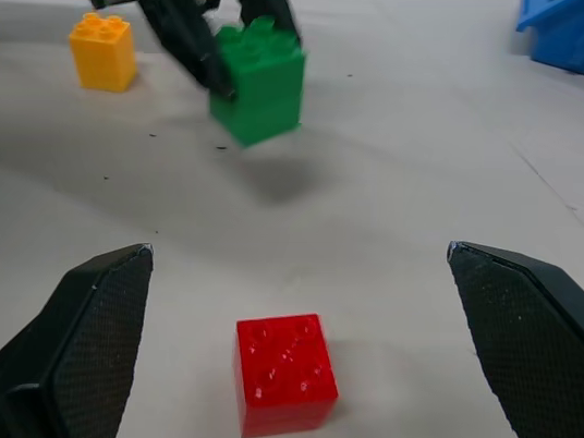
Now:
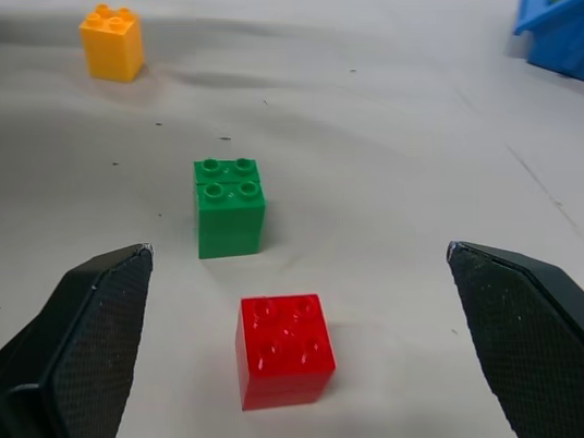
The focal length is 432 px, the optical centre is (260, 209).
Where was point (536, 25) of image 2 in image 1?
[540, 21]
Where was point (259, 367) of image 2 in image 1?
[257, 396]
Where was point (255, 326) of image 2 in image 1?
[252, 351]
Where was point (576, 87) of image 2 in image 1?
[583, 84]
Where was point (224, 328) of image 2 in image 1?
[221, 349]
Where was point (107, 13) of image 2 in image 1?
[96, 22]
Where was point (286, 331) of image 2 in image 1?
[284, 356]
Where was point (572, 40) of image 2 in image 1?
[577, 36]
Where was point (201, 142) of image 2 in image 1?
[195, 152]
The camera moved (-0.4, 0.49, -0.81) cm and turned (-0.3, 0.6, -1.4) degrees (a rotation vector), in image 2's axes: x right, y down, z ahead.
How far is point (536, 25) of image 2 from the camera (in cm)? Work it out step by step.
Same point in image 1: (540, 21)
Lens distortion: small
Corrected for the turn = (540, 21) rotated by (0.3, -0.6, 1.4) degrees = (539, 26)
Disparity in x = 539 - 536 = 3 px, too small to triangulate
Estimated depth ~ 36.3 cm
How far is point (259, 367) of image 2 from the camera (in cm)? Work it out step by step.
Same point in image 1: (257, 396)
Lens distortion: small
Corrected for the turn = (257, 396) rotated by (0.3, -0.6, 1.4) degrees = (248, 393)
Disparity in y = 393 - 367 = 26 px
Pixels from centre = 393 - 209 = 184 px
Depth = (focal length * move down - pixels from centre * move ahead) / disparity = (432 * 0.49 - 184 * (-0.81)) / 26 = (211.68 - (-149.04)) / 26 = 360.72 / 26 = 13.9 cm
